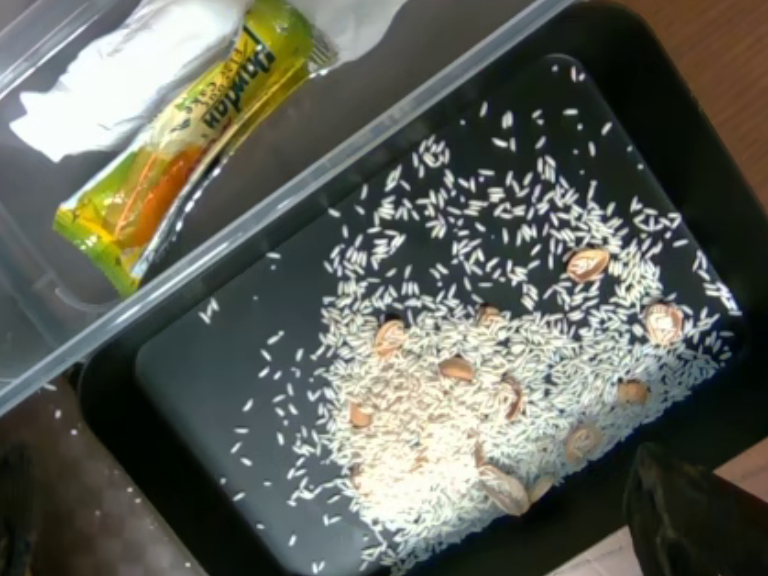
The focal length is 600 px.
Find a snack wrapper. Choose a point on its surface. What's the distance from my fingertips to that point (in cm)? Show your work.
Where the fingertips would meet: at (325, 496), depth ≈ 9.5 cm
Snack wrapper: at (118, 217), depth ≈ 25.1 cm
Forward = object depth − fingertip depth = 25.1 − 9.5 = 15.6 cm
Right of the fingertips ≈ -8.8 cm
Down from the fingertips ≈ -6.0 cm
Total distance = √(forward² + right² + down²) = √(15.6² + (-8.8)² + (-6.0)²) = 18.9 cm
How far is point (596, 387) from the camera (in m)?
0.276
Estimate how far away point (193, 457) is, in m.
0.287
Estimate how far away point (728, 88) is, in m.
0.260
